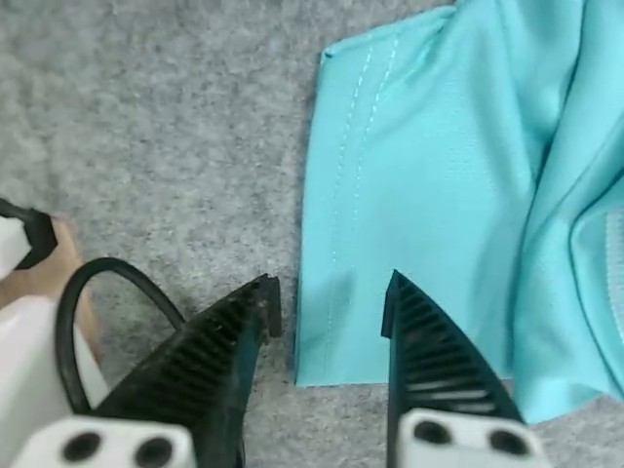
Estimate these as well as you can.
the spot at pixel (31, 289) distance from lens: 129 millimetres
the teal shirt at (458, 175) depth (from camera): 128 millimetres
the spot at pixel (436, 235) camera range: 136 millimetres
the spot at pixel (104, 287) distance from viewpoint: 132 millimetres
depth to the spot at pixel (493, 16): 109 millimetres
more remote of the spot at pixel (175, 48) and the spot at pixel (357, 372): the spot at pixel (357, 372)
the spot at pixel (326, 175) depth from viewpoint: 123 millimetres
distance between the spot at pixel (175, 48) and the teal shirt at (458, 175): 84 millimetres
